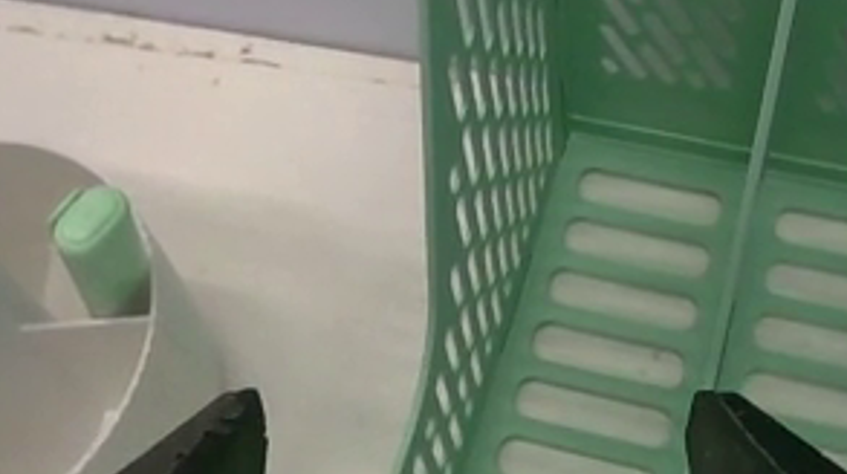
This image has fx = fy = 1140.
Question: check: width of the green marker < 9.6 millimeters? Return JSON.
Answer: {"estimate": false}

Question: What's the depth to the green marker? (Unit: millimetres) Return JSON.
Answer: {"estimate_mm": 310}

